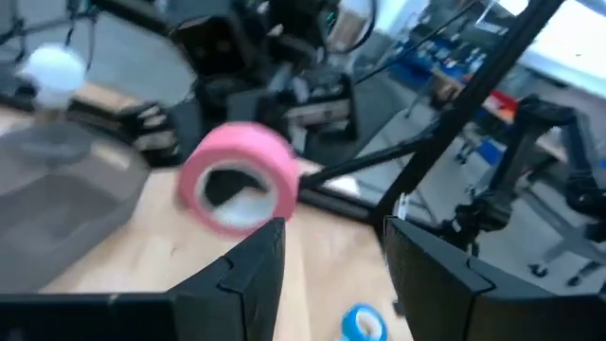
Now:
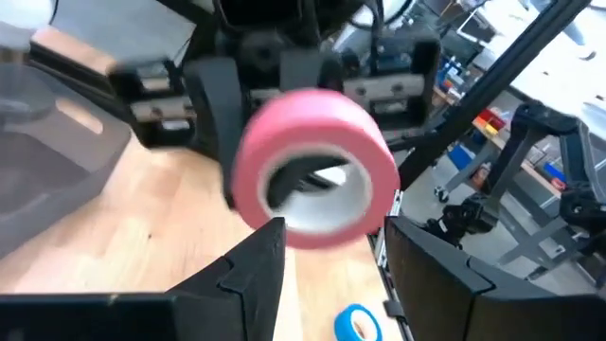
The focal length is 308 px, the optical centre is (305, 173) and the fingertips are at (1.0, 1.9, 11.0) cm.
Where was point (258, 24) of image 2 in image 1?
[220, 72]
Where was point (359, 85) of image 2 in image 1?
[299, 112]
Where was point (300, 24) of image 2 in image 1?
[251, 69]
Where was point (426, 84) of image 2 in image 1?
[352, 107]
